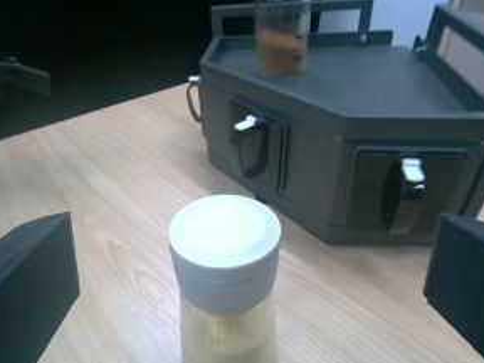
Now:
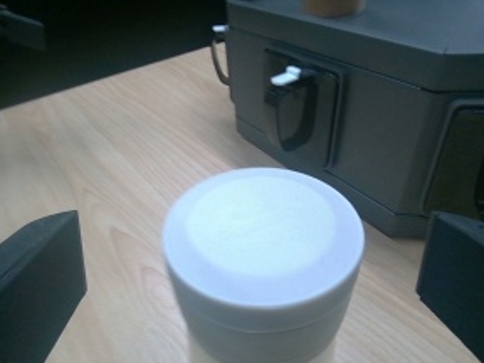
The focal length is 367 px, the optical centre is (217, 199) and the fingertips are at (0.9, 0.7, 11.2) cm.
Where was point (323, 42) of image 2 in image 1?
[274, 98]
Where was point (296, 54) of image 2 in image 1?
[252, 107]
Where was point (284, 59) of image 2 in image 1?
[244, 110]
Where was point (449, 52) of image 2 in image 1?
[350, 116]
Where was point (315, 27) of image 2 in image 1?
[264, 90]
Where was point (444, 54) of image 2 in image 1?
[346, 117]
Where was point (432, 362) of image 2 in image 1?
[351, 329]
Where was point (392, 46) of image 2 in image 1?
[318, 105]
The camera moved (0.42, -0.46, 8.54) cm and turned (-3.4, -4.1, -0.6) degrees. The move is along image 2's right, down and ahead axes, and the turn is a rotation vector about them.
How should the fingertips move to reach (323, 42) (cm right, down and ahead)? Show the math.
In image 1: (274, 98)
Lens distortion: small
Without the rotation = (274, 98) rotated by (3.4, 4.1, 0.6) degrees = (304, 73)
Parallax in y = 73 - 42 = 31 px
Pixels from centre = 73 - 199 = -126 px
Depth = (focal length * move down - pixels from centre * move ahead) / parallax = (367 * (-0.46) - (-126) * 8.54) / 31 = (-168.82 - (-1076.04)) / 31 = 907.22 / 31 = 29.3 cm
Right of the camera = (x - centre x) * depth / focal length = (323 - 217) * 29.3 / 367 = 8.5 cm
Down from the camera = (y - centre y) * depth / focal length = (42 - 199) * 29.3 / 367 = -12.5 cm
Offset = (right, down, depth) - fingertips = (8.5, -12.5, 29.3) - (0.9, 0.7, 11.2) = (7.6, -13.2, 18.1) cm
Is that point where the fingertips would close? no
